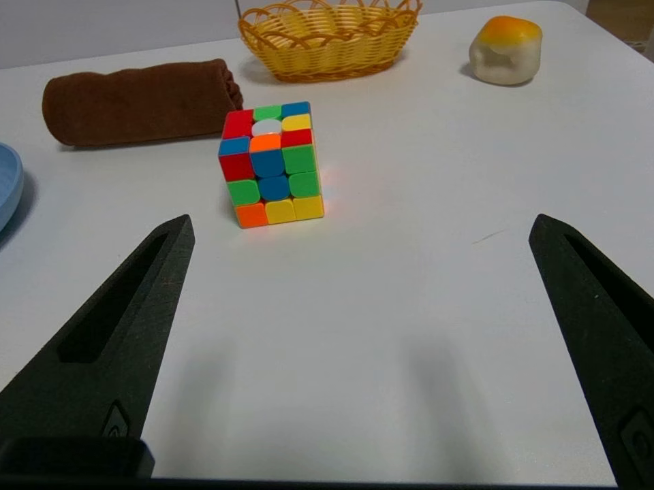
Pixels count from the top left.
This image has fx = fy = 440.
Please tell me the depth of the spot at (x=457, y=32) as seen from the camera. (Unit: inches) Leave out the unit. 20
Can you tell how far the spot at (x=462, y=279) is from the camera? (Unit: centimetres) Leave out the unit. 24
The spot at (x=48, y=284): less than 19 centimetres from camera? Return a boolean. False
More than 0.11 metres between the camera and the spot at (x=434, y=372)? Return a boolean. True
